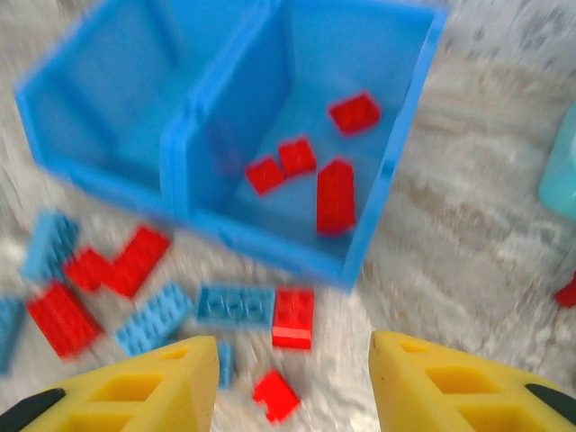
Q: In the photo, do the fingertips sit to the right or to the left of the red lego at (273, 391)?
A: Right
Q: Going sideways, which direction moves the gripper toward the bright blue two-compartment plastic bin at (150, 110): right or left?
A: Left
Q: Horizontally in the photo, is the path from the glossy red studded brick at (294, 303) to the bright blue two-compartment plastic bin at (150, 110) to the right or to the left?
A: Left
